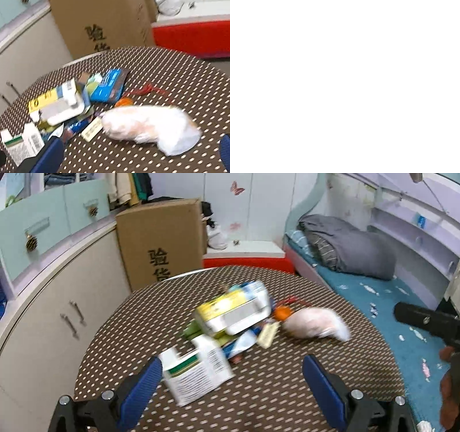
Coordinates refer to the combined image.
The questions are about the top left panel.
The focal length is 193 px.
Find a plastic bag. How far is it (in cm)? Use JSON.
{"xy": [150, 125], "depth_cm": 24.1}
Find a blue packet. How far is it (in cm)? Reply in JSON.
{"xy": [109, 84], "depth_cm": 35.0}
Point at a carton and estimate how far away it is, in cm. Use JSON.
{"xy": [23, 144], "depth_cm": 25.7}
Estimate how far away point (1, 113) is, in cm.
65.2
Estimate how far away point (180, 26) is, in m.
1.27
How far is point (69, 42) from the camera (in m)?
1.08
